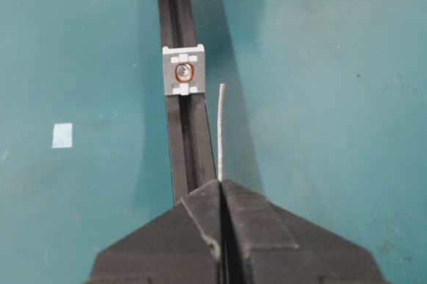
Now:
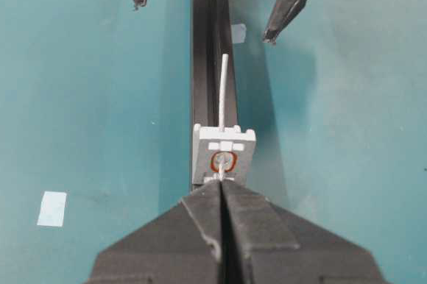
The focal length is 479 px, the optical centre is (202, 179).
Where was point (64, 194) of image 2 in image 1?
[70, 124]
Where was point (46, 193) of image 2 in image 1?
[55, 125]
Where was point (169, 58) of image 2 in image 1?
[142, 12]
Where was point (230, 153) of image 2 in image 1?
[188, 64]
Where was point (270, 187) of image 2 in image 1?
[232, 101]
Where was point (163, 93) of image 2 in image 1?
[140, 41]
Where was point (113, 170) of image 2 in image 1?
[106, 103]
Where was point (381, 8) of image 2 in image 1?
out of view
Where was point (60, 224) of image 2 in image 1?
[71, 146]
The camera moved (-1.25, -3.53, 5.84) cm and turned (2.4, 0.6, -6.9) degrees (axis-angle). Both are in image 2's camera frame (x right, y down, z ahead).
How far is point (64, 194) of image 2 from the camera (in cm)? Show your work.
Match in image 1: (70, 124)
Lens distortion: small
Corrected for the turn = (70, 124) rotated by (-2.4, -0.6, 6.9) degrees = (72, 128)
Shift in y = 128 − 194 = -66 px
Pixels from centre = 128 − 179 = -51 px
Depth = (focal length × move down − pixels from centre × move ahead) ÷ shift = (479 × (-3.53) − (-51) × 5.84) ÷ (-66) = (-1690.87 − (-297.84)) ÷ (-66) = -1393.03 ÷ (-66) = 21.1 cm
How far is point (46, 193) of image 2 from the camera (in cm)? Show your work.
Match in image 1: (55, 125)
Lens distortion: small
Corrected for the turn = (55, 125) rotated by (-2.4, -0.6, 6.9) degrees = (57, 128)
Shift in y = 128 − 193 = -65 px
Pixels from centre = 128 − 179 = -51 px
Depth = (focal length × move down − pixels from centre × move ahead) ÷ shift = (479 × (-3.53) − (-51) × 5.84) ÷ (-65) = (-1690.87 − (-297.84)) ÷ (-65) = -1393.03 ÷ (-65) = 21.4 cm
